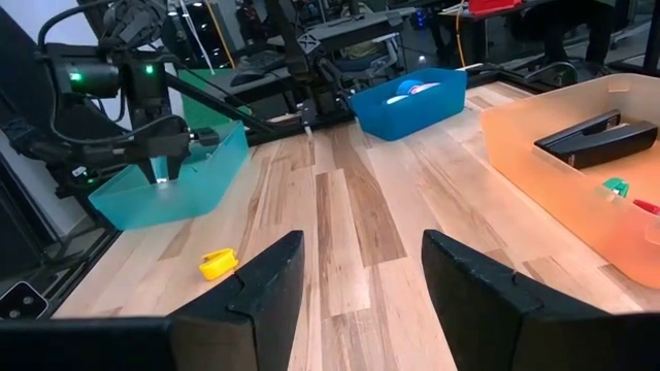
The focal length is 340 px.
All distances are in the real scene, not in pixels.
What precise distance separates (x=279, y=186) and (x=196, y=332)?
0.49 m

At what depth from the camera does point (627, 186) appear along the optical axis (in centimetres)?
30.6

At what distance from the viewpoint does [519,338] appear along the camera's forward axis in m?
0.06

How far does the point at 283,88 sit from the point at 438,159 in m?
0.78

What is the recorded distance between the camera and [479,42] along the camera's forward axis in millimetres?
2439

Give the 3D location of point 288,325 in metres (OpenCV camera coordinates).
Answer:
(-0.012, 0.035, 0.084)

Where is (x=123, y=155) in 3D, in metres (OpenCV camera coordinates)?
(-0.296, -0.044, 0.459)

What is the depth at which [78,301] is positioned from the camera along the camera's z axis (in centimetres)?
39.1

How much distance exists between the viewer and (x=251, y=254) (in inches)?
15.35

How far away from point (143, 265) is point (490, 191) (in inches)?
17.19

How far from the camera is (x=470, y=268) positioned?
0.252 ft

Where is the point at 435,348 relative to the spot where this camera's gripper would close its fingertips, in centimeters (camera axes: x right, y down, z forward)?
(6.0, 9.7, 12.6)

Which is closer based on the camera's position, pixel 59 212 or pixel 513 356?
pixel 513 356

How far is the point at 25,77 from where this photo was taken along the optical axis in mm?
2374

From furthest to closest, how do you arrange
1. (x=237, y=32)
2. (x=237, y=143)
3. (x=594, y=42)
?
1. (x=237, y=32)
2. (x=594, y=42)
3. (x=237, y=143)

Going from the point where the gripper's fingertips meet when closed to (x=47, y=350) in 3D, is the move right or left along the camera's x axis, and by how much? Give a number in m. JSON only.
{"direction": "left", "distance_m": 0.042}

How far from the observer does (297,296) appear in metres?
0.09

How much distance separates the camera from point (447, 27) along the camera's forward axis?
2.62 m

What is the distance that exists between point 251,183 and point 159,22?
266 mm

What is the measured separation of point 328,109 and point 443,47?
2371mm

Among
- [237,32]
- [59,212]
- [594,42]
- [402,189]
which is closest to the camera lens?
[402,189]

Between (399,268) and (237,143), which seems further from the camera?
(237,143)

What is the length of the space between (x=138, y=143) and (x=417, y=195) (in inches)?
14.84

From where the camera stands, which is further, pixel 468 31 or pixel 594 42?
pixel 468 31

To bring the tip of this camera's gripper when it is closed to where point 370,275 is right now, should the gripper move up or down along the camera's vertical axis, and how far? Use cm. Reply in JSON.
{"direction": "down", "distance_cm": 6.5}

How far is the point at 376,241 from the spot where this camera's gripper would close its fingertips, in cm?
24.9

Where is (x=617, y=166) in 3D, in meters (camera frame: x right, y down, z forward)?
(0.305, -0.022, 0.359)
